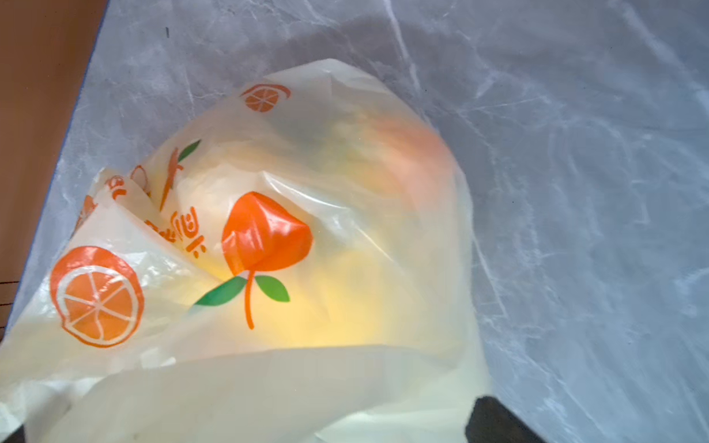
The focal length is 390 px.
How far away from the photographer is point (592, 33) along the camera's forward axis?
25.7 centimetres

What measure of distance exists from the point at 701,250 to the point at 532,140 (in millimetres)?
93

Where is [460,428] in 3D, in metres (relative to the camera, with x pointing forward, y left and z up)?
(0.242, -0.056, -0.108)

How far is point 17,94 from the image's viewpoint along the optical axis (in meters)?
0.41

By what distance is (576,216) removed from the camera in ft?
0.84

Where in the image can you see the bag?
[335, 250]

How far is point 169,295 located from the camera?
18.5 centimetres

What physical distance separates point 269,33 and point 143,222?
21.2 cm

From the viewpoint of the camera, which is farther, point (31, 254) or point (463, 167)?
point (31, 254)

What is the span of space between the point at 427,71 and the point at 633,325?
0.18 meters

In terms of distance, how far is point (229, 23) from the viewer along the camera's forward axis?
34.4cm

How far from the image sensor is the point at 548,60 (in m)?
0.26

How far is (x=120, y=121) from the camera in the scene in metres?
0.39

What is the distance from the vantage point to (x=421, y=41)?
0.945 feet

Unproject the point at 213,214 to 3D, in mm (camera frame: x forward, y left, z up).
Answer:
(183, 70, 3)

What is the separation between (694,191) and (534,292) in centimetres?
9.0

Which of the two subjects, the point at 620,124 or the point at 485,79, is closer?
the point at 620,124

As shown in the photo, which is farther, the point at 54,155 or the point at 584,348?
the point at 54,155
